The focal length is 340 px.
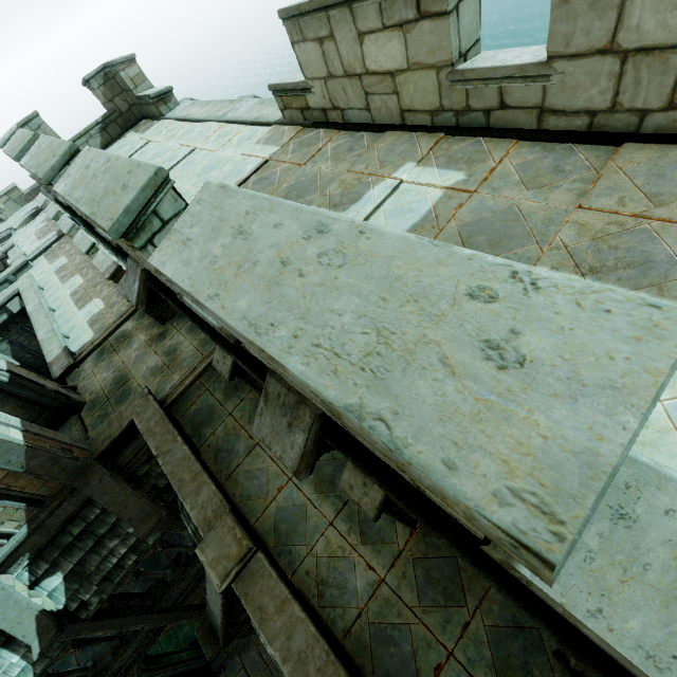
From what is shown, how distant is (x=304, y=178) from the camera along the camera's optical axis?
4559 millimetres

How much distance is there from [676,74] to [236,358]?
4.01 m

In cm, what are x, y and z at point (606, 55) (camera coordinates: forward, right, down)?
(261, 207, -218)

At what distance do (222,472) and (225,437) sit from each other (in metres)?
0.85

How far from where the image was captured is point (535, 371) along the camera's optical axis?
0.79 meters

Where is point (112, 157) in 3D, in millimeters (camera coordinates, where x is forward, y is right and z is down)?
(3143, -2097, -1684)

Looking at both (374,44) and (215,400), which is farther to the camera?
(215,400)

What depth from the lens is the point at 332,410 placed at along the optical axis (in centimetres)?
102

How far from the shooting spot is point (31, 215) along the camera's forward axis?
2733cm

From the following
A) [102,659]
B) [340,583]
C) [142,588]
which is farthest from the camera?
[142,588]

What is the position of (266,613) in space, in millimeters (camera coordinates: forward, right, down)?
(5484, -1174, 4447)

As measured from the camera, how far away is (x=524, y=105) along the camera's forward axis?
3.24 metres

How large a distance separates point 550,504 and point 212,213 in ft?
6.20

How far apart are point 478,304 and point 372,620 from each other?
21.4ft

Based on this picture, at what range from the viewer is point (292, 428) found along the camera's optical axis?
247cm

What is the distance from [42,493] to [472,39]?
12.0 meters

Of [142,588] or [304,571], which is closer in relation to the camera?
[304,571]

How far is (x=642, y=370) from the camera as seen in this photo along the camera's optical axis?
0.70m

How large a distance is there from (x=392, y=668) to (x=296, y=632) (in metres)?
1.53

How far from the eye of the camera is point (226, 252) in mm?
1610

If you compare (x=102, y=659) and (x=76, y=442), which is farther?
(x=102, y=659)

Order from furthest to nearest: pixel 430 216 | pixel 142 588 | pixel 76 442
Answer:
1. pixel 142 588
2. pixel 76 442
3. pixel 430 216

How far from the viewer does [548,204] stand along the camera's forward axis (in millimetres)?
2822
